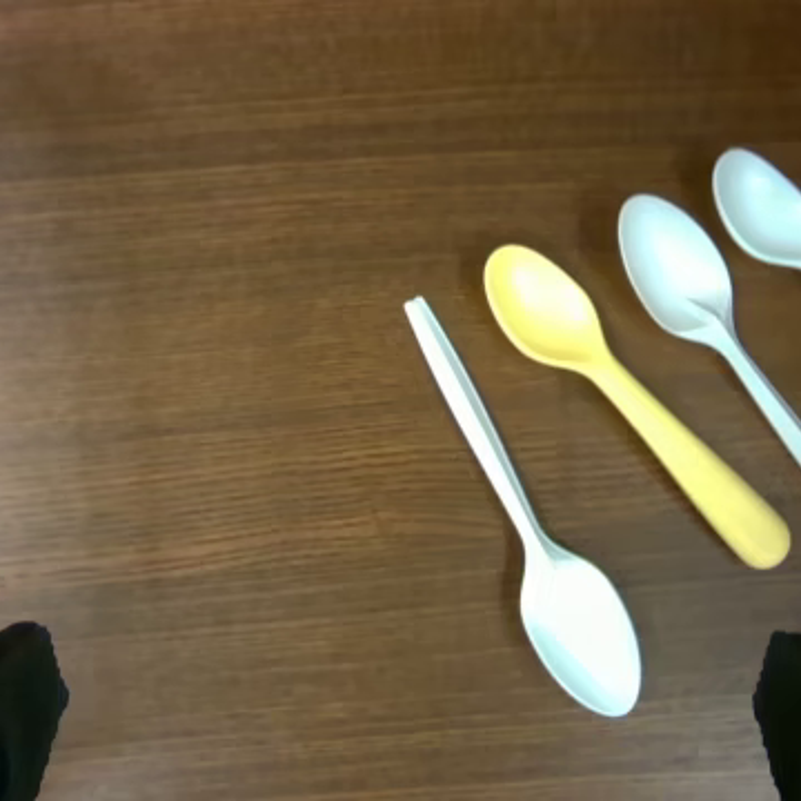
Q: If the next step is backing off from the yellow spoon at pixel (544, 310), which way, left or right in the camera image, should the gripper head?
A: Left.
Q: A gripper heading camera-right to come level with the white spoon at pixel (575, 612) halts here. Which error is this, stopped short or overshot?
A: Stopped short.
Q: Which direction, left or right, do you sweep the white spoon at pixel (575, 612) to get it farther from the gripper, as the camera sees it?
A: Right.
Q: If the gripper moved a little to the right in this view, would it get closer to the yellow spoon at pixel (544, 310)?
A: Yes.
